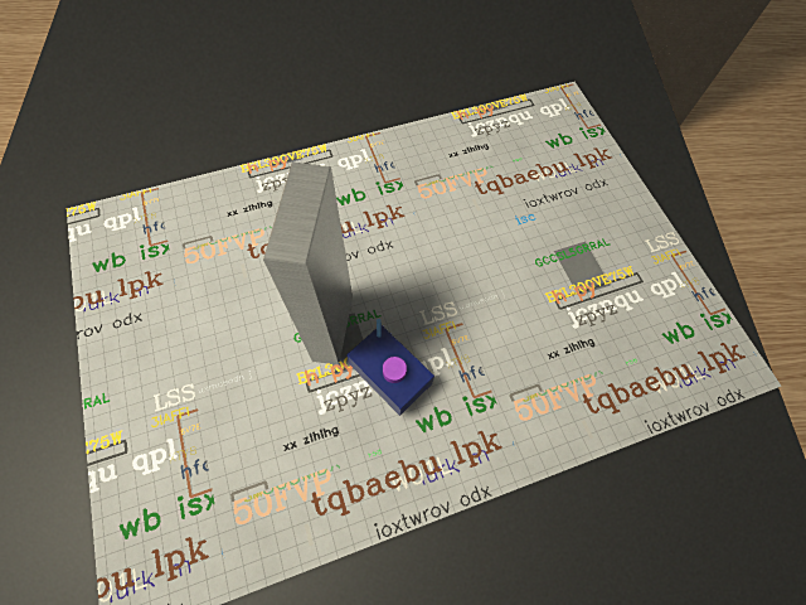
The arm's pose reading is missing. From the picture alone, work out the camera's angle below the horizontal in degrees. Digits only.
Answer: 65
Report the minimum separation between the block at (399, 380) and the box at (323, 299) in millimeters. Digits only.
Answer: 9
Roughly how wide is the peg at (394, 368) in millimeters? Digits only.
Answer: 20
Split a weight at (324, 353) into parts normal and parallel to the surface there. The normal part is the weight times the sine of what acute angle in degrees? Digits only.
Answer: 0
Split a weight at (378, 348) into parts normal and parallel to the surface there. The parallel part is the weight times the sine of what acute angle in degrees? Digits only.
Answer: 0
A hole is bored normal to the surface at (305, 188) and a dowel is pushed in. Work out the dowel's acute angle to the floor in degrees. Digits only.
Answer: 90
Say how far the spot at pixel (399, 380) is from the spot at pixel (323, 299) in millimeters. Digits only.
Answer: 113
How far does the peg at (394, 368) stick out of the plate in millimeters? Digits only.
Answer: 10
